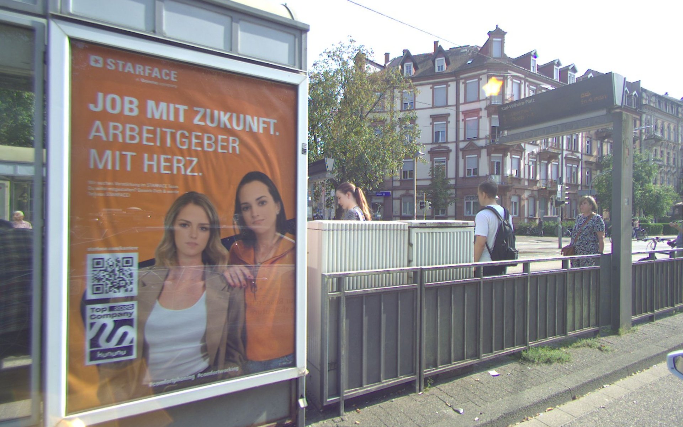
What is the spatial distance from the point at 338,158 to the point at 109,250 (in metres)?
20.3

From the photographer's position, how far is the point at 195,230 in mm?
1937

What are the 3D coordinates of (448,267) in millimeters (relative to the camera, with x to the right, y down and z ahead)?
(880, 419, 2963)

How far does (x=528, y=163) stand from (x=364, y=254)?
39.4 metres

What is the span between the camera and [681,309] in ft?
17.9

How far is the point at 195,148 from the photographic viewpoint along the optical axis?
6.38 ft

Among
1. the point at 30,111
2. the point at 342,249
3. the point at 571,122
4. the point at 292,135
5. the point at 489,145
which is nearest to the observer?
the point at 30,111

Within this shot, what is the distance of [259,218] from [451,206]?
117 feet

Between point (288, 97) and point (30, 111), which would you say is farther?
point (288, 97)

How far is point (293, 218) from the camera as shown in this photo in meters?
2.20

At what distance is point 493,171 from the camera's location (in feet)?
112

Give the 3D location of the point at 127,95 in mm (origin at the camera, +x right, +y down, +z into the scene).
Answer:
(-1099, -589, 1773)

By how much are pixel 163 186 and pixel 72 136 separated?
449 mm

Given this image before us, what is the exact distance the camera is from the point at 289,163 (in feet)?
7.18

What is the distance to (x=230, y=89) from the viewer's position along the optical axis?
202cm

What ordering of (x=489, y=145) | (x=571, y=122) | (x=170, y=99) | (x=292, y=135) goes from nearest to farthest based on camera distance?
(x=170, y=99) < (x=292, y=135) < (x=571, y=122) < (x=489, y=145)

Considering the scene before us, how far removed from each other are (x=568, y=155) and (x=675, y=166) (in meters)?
30.7

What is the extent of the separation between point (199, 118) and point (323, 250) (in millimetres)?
1138

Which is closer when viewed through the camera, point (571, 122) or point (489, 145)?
point (571, 122)

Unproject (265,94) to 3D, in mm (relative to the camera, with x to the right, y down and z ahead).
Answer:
(-483, -713, 2144)

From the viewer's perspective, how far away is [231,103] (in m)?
2.03

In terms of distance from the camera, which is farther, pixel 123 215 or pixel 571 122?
pixel 571 122

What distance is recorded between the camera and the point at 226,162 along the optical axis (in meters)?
2.02
